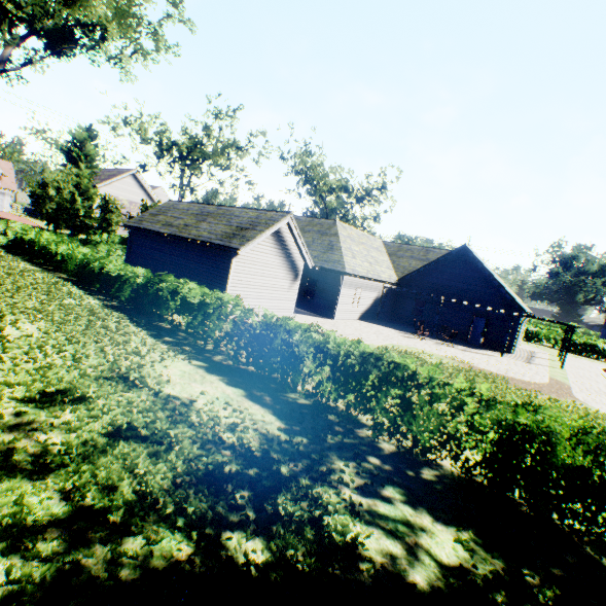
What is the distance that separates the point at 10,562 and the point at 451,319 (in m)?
29.4

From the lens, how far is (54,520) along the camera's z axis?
3.08m

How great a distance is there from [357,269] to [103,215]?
33028 mm

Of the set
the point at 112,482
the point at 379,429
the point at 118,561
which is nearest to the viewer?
the point at 118,561

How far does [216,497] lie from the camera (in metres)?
4.04

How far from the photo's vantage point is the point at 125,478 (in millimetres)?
3861

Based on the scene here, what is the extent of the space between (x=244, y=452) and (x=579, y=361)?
3684 centimetres

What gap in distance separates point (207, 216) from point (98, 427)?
15.6m

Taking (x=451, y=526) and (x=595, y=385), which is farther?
(x=595, y=385)

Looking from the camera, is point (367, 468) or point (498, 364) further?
point (498, 364)

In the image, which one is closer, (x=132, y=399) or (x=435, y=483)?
(x=132, y=399)

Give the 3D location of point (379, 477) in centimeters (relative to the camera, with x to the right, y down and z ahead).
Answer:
(133, 305, 583)

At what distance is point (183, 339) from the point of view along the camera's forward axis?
11.1 metres

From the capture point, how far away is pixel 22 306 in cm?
933

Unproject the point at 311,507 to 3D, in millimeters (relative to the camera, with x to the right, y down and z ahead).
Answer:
(111, 2771, 4540)

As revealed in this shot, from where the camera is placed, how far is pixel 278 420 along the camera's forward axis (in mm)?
7004

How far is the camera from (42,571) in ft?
8.66

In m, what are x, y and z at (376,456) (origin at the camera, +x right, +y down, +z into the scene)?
(1.44, 3.02, 6.58)

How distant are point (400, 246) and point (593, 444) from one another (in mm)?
32229

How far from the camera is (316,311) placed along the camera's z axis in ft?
79.3

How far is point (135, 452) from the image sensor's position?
4304mm

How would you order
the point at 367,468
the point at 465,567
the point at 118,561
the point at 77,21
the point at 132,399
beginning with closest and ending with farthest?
the point at 118,561, the point at 465,567, the point at 132,399, the point at 367,468, the point at 77,21

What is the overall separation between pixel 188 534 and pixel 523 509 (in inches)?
214
